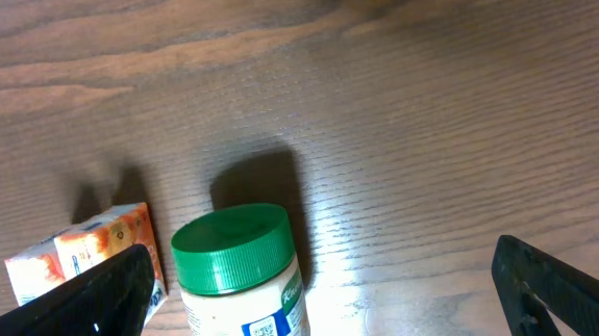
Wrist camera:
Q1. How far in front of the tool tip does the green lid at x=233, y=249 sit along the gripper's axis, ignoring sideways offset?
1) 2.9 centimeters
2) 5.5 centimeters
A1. 2) 5.5 centimeters

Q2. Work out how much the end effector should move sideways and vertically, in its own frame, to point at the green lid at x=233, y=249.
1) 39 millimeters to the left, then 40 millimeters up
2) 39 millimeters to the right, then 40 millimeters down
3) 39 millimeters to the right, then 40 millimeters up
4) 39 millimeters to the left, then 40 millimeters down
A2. 4) 39 millimeters to the left, then 40 millimeters down

